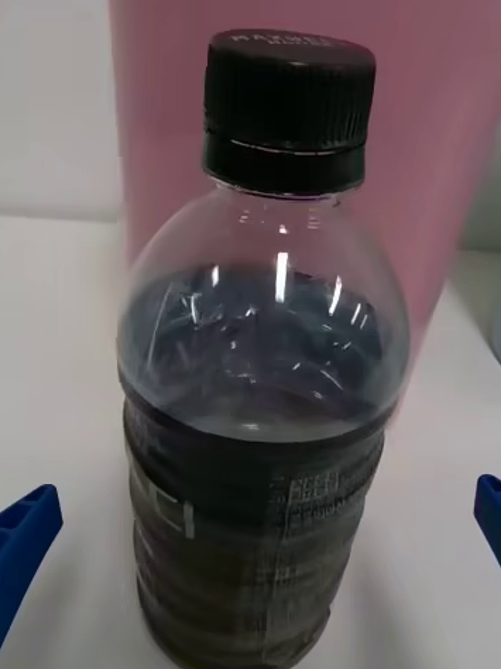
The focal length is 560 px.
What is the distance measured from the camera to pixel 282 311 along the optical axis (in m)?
0.108

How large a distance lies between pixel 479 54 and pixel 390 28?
1.28 inches

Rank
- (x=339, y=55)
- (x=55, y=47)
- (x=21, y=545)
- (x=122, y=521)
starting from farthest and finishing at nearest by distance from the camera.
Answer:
(x=55, y=47) > (x=122, y=521) > (x=21, y=545) > (x=339, y=55)

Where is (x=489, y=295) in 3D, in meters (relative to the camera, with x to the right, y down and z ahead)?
(0.175, -0.029, 0.400)

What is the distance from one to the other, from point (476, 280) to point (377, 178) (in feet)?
0.902

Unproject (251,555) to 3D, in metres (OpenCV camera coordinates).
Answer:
(0.000, 0.052, 0.130)

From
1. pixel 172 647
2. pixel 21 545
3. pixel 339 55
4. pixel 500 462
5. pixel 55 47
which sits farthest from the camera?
pixel 55 47

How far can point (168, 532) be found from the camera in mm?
136

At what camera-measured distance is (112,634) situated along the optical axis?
18.8cm

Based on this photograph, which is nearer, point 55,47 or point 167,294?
point 167,294

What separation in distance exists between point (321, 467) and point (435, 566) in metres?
0.136

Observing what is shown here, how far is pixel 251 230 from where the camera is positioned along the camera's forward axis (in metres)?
0.108

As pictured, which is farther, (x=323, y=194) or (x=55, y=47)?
(x=55, y=47)

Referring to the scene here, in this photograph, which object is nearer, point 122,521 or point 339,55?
point 339,55

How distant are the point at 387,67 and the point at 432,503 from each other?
7.14 inches

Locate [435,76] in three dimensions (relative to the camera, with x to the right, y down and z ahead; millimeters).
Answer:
(55, -76, 161)

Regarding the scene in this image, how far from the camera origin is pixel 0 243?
15.85 inches

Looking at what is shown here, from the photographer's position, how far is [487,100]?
17.7 centimetres

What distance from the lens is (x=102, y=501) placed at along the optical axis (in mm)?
233

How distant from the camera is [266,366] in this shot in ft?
0.350

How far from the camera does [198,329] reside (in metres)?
0.109

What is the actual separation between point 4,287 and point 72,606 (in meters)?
0.226
